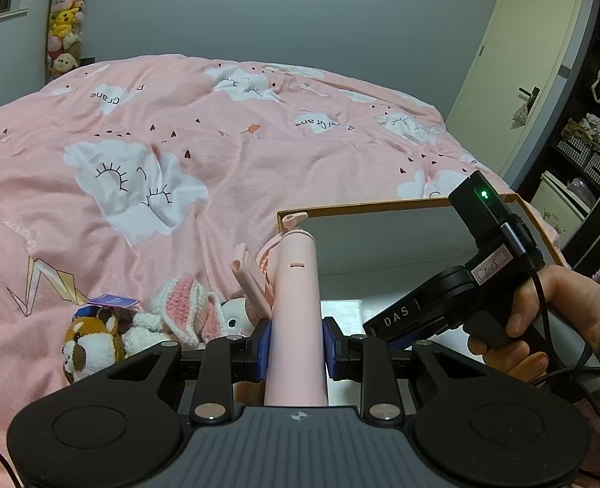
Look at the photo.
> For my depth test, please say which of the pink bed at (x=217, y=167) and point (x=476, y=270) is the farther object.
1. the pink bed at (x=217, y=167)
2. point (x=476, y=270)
1. the pink bed at (x=217, y=167)
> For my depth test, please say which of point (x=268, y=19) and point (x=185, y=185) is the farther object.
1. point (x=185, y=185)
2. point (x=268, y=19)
2. point (x=268, y=19)
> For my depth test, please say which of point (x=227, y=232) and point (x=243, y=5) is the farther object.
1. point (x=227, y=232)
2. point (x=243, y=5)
2. point (x=243, y=5)
